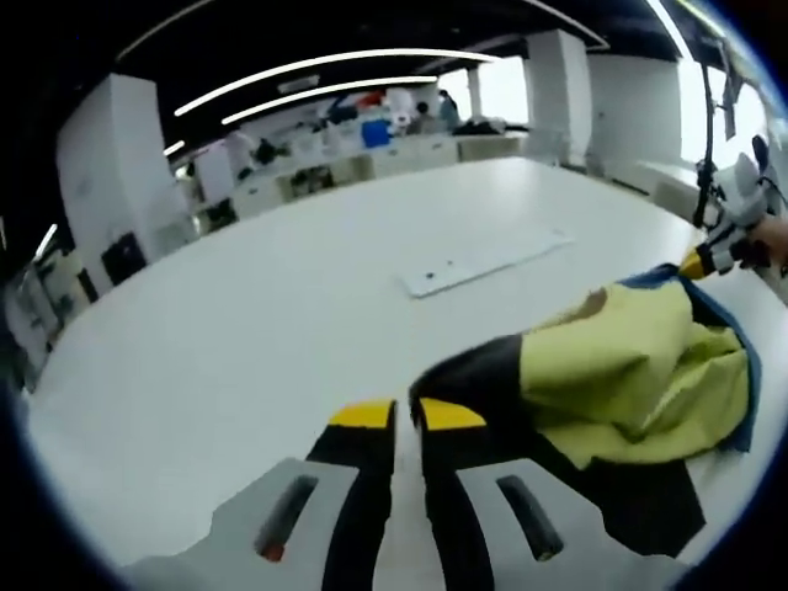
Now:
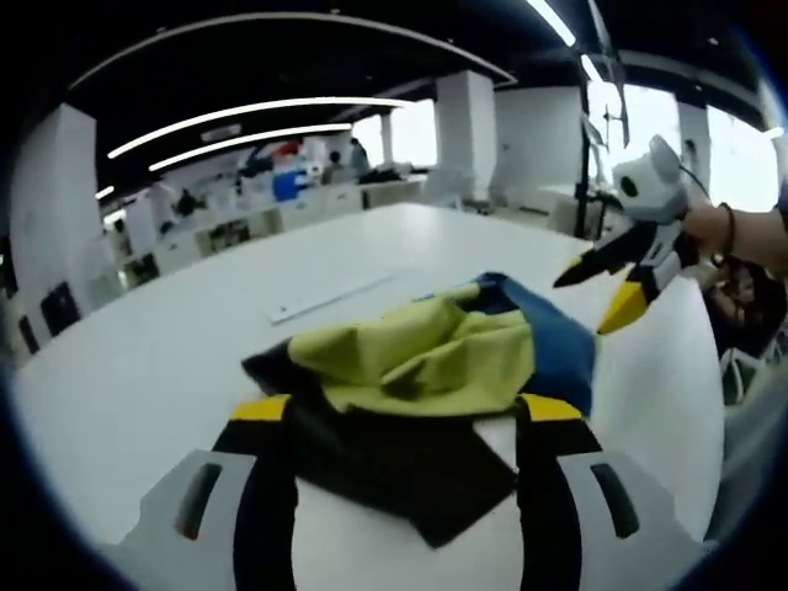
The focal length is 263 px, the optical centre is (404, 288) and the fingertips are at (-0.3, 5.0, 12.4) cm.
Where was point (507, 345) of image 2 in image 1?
[733, 373]
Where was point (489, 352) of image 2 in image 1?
[720, 380]
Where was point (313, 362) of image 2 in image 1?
[551, 396]
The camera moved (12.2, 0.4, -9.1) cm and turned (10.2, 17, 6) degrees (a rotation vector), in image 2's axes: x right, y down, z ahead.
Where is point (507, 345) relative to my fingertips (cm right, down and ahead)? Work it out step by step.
Match in image 1: (733, 373)
Lens distortion: too large to triangulate
Depth by eye ≈ 19.5 cm
Right of the camera ≈ 8.3 cm
Down from the camera ≈ 4.5 cm
Offset = (right, down, depth) − fingertips = (8.3, 4.5, 19.5) − (-0.3, 5.0, 12.4) = (8.6, -0.5, 7.1) cm
If I closed now, would that point be between the fingertips? no
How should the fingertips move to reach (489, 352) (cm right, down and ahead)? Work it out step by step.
Match in image 1: (720, 380)
Lens distortion: too large to triangulate
Depth by eye ≈ 19.9 cm
Right of the camera ≈ 6.9 cm
Down from the camera ≈ 5.2 cm
Offset = (right, down, depth) − fingertips = (6.9, 5.2, 19.9) − (-0.3, 5.0, 12.4) = (7.2, 0.2, 7.5) cm
If I closed now, would that point be between the fingertips? no
